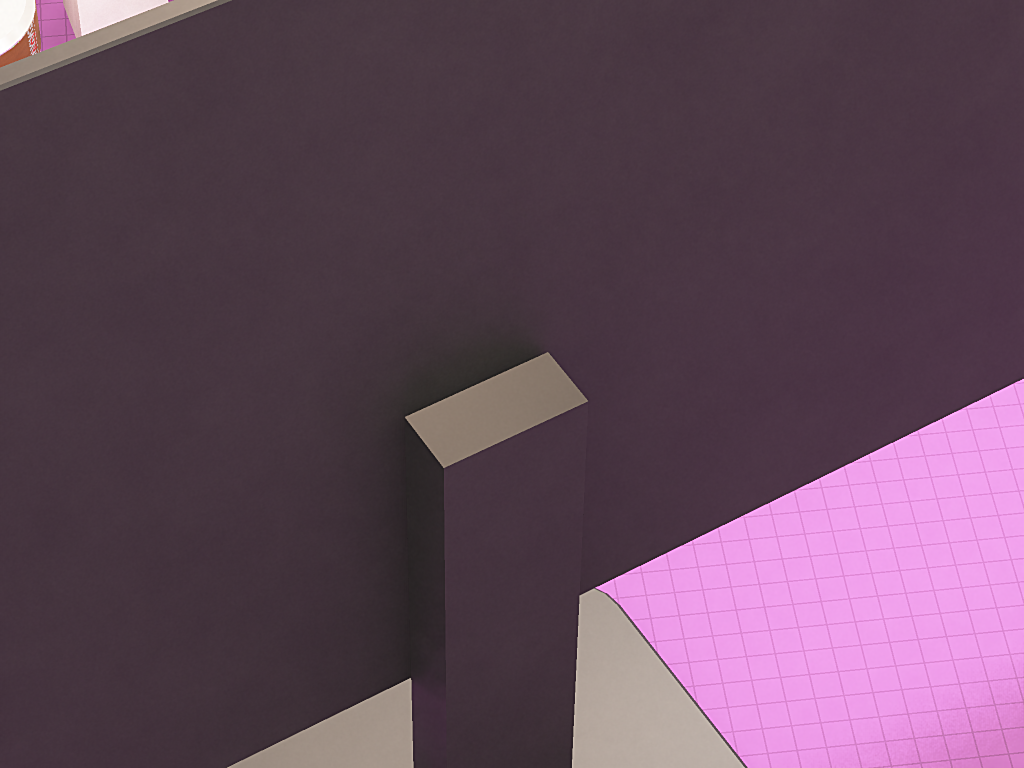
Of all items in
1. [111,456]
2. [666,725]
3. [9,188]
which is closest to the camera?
[9,188]

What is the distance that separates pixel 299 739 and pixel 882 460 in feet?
0.966

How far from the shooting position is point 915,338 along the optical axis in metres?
1.147

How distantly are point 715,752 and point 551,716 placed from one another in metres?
0.129

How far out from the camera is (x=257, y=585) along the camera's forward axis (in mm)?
1024

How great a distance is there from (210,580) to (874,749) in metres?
0.360

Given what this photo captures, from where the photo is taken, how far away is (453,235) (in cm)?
95.4

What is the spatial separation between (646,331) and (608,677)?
0.258m

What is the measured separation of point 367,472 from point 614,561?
0.154 metres

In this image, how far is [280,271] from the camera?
3.021ft

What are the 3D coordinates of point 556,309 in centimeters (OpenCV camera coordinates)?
(1.5, -2.4, 101.1)

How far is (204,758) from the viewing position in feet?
3.536

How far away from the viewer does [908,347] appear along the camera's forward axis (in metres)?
1.149

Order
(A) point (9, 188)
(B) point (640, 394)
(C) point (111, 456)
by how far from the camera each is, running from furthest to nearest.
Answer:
(B) point (640, 394)
(C) point (111, 456)
(A) point (9, 188)

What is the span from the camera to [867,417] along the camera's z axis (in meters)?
1.167

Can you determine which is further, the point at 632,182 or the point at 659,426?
the point at 659,426

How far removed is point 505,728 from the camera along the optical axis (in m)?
1.123

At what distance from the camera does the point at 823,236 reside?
106.7 centimetres

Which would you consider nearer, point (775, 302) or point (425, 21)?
point (425, 21)

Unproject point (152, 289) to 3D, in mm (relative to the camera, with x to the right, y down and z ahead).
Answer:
(-105, -27, 895)

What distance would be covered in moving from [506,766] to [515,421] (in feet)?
0.627

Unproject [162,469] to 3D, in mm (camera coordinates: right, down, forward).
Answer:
(-108, 27, 955)
